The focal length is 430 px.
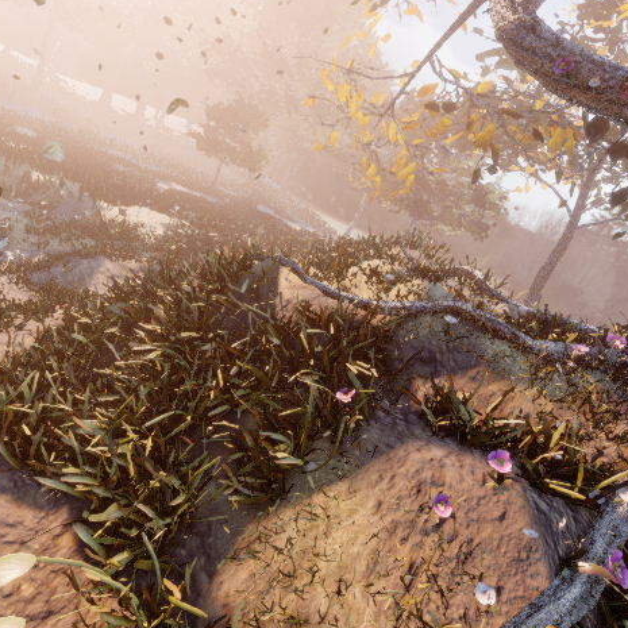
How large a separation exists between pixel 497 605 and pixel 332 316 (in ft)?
15.9

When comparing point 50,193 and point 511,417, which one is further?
point 50,193

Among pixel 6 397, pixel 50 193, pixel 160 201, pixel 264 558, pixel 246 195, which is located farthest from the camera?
pixel 246 195

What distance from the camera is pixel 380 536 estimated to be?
570 cm

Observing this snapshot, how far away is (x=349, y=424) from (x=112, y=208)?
59.6 ft

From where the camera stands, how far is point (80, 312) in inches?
436

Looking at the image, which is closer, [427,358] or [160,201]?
[427,358]

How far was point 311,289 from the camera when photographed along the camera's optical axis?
916 centimetres

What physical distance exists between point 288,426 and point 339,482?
4.28ft

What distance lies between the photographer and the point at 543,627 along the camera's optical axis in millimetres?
4765

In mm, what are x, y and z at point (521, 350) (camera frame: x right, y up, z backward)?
(4180, -705, -8821)

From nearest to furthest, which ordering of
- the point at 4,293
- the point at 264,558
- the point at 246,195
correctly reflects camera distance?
1. the point at 264,558
2. the point at 4,293
3. the point at 246,195

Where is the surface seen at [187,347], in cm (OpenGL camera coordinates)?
(-233, -59, -795)

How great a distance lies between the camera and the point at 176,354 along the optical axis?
7996 millimetres

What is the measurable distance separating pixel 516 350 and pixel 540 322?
3.09m

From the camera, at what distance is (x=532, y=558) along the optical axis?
546 centimetres

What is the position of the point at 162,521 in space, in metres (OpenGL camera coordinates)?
(-2.09, -2.84, -6.14)

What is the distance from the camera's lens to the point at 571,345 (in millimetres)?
9400

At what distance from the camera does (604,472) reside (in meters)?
7.21

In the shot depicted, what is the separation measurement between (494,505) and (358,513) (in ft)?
5.97

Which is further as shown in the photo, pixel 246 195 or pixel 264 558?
pixel 246 195

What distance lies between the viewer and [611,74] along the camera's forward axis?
8137 millimetres

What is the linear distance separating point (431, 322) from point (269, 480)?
4592 millimetres
